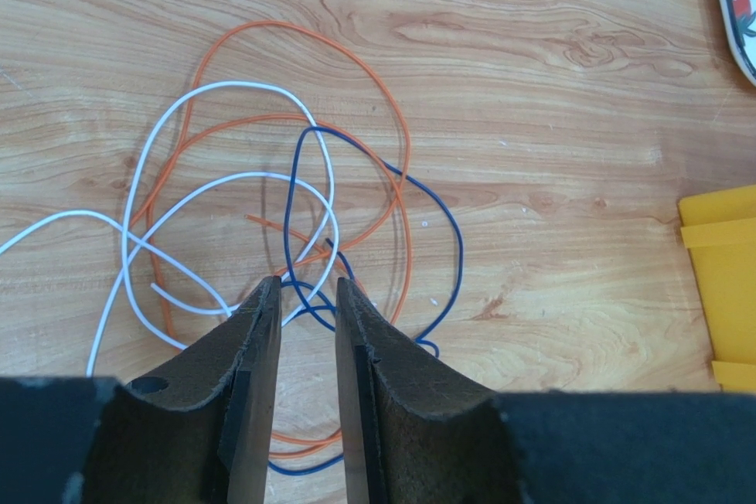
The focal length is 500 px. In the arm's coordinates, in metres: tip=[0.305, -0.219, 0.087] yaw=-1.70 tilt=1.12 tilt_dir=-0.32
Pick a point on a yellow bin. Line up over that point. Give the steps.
Yellow bin: pixel (740, 220)
Going straight down, the gripper lands at: (242, 307)
Offset right in the picture ≈ 0.293 m
Offset up in the picture ≈ 0.059 m
Picture right, in the arm's axes = (cos(yaw), sin(yaw)) = (cos(-1.70), sin(-1.70)) = (-0.129, -0.992)
Picture up, in the arm's axes = (-sin(yaw), cos(yaw)) = (0.992, -0.129)
Move = offset right * picture right + offset up * picture up = 0.293 * (-0.129, -0.992) + 0.059 * (0.992, -0.129) = (0.021, -0.298) m
Target = tip + move = (0.305, -0.219) + (0.021, -0.298) = (0.326, -0.517) m
Distance to move = sqrt(0.021^2 + (-0.298)^2) = 0.299 m
Already lined up (within 0.02 m)? 0.299 >= 0.02, so no
